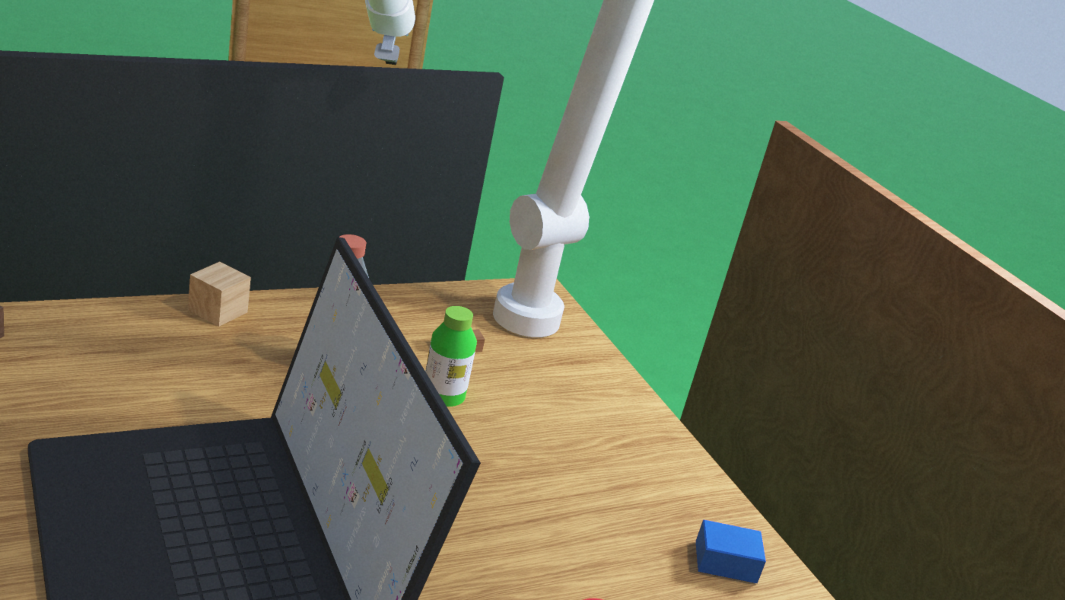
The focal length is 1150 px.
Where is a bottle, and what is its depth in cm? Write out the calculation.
Pixel: (452, 355)
Endpoints: (429, 351), (472, 360)
Apparent size = sqrt((472 - 429)^2 + (360 - 351)^2) = 44 px
Real size: about 4.8 cm
Depth = focal length * real size / apparent size = 1150 * 4.8 / 44 = 125.5 cm
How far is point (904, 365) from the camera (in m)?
1.43
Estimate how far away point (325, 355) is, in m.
1.07
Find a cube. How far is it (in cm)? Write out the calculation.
Pixel: (219, 293)
Endpoints: (216, 324), (221, 263)
Apparent size = sqrt((221 - 216)^2 + (324 - 263)^2) = 61 px
Real size: about 7.3 cm
Depth = focal length * real size / apparent size = 1150 * 7.3 / 61 = 137.6 cm
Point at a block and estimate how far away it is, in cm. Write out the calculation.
Pixel: (729, 551)
Endpoints: (696, 544), (765, 558)
Apparent size = sqrt((765 - 696)^2 + (558 - 544)^2) = 70 px
Real size: about 6.6 cm
Depth = focal length * real size / apparent size = 1150 * 6.6 / 70 = 108.4 cm
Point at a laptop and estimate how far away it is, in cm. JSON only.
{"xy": [271, 484], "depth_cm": 107.8}
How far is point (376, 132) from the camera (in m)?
1.68
